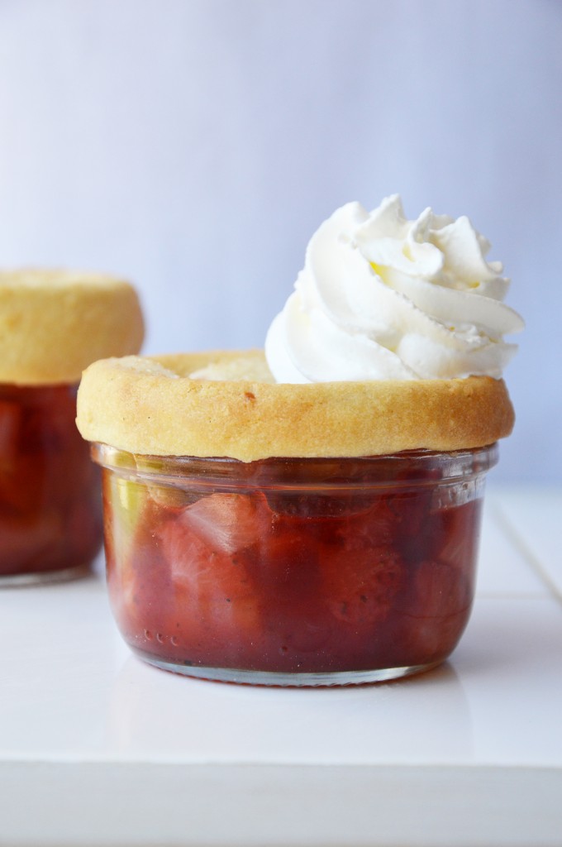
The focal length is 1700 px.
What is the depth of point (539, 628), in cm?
36.2
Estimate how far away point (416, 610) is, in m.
0.310
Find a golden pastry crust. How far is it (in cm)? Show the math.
Pixel: (280, 412)
Endpoints: (80, 404), (511, 418)
Size in the image = √((511 − 80)² + (418 − 404)²) = 431 px
True size ≈ 7.6 cm
Depth = focal length × true size / size in the image = 1700 × 7.6 / 431 = 30.0 cm
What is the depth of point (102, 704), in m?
0.311
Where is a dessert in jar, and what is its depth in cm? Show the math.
Pixel: (311, 464)
Endpoints: (169, 667), (478, 234)
Size in the image = √((478 − 169)² + (667 − 234)²) = 532 px
True size ≈ 9.7 cm
Depth = focal length × true size / size in the image = 1700 × 9.7 / 532 = 31.0 cm
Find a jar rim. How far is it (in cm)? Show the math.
Pixel: (302, 469)
Endpoints: (102, 466), (494, 462)
Size in the image = √((494 − 102)² + (466 − 462)²) = 392 px
True size ≈ 7.0 cm
Depth = focal length × true size / size in the image = 1700 × 7.0 / 392 = 30.4 cm
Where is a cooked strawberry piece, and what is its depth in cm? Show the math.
Pixel: (224, 521)
Endpoints: (180, 523), (260, 519)
Size in the image = √((260 − 180)² + (523 − 519)²) = 80 px
True size ≈ 1.4 cm
Depth = focal length × true size / size in the image = 1700 × 1.4 / 80 = 29.8 cm
